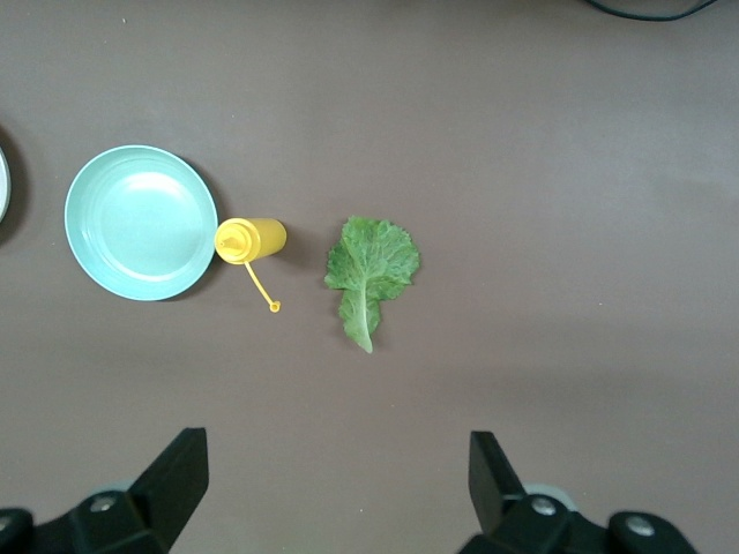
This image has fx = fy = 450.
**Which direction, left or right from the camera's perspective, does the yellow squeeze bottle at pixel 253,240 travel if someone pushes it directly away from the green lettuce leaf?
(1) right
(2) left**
(2)

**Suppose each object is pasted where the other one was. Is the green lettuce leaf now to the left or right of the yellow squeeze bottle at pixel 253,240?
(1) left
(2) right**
(1)

